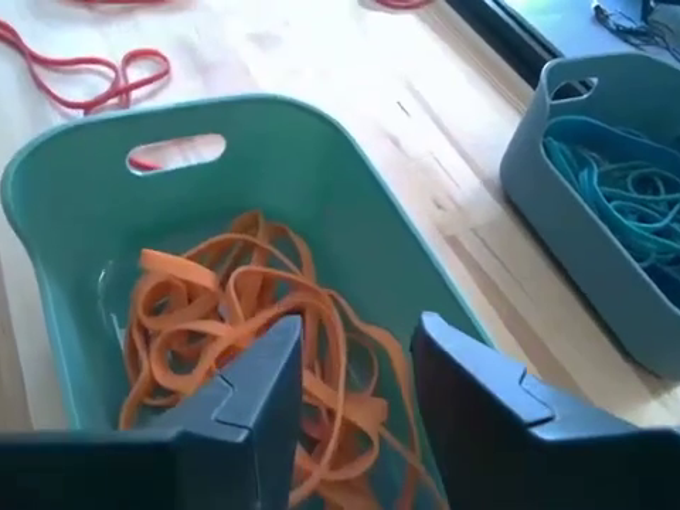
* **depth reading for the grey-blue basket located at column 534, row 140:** 0.21 metres
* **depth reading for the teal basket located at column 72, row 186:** 0.14 metres
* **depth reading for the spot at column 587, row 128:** 0.23 metres
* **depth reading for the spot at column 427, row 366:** 0.09 metres
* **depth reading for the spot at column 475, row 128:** 0.28 metres
